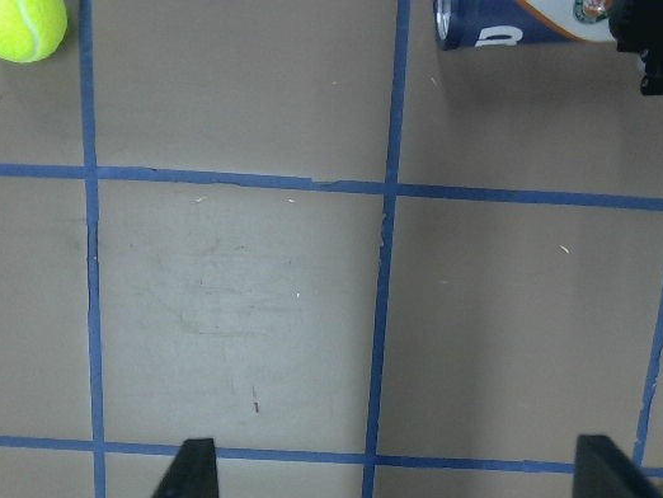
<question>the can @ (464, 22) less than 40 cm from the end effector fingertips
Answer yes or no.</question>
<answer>Yes.</answer>
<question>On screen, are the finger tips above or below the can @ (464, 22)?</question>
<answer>Below.</answer>
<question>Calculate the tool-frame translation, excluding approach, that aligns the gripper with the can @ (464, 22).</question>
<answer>Right by 5.6 cm and up by 17.1 cm.</answer>
